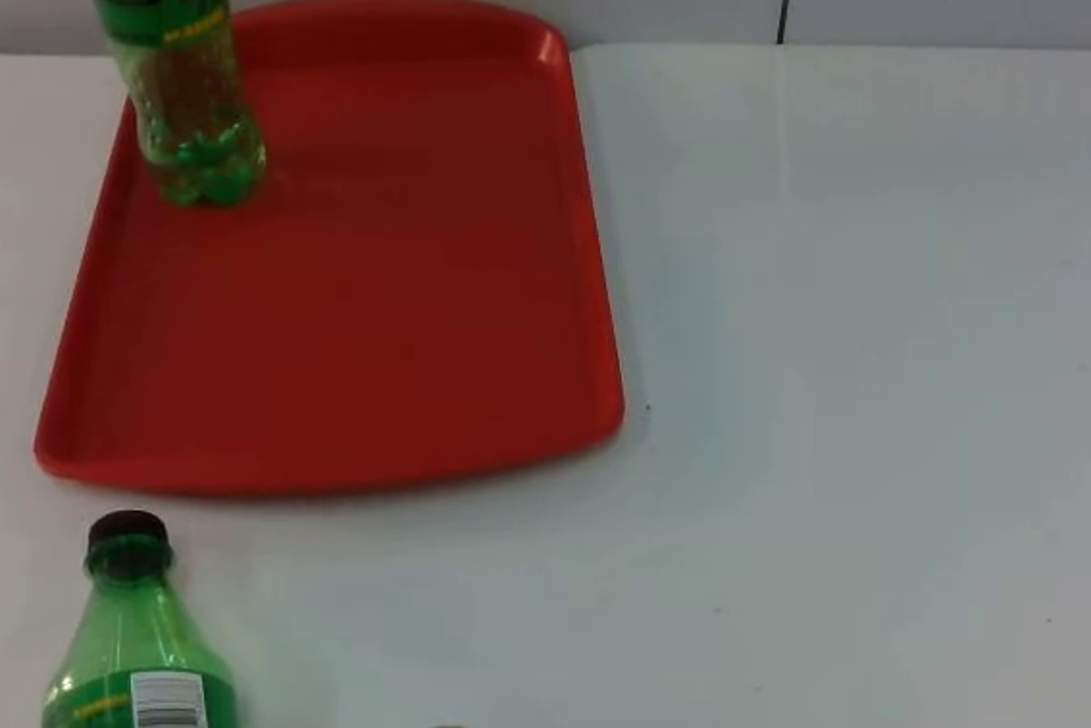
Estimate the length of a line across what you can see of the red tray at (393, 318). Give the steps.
Physical size ≈ 26.1 cm
Opposite edges: (77, 280), (591, 207)
Size in the image = √((591 - 77)² + (280 - 207)²) = 519 px
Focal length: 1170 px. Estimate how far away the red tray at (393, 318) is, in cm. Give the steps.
Distance from the camera = focal length · physical size / size in the image = 1170 · 26.1 / 519 = 58.8 cm
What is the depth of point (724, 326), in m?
0.57
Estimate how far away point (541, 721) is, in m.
0.43
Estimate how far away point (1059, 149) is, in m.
0.65
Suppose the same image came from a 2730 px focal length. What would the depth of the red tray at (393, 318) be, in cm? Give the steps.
Distance from the camera = focal length · physical size / size in the image = 2730 · 26.1 / 519 = 137.3 cm
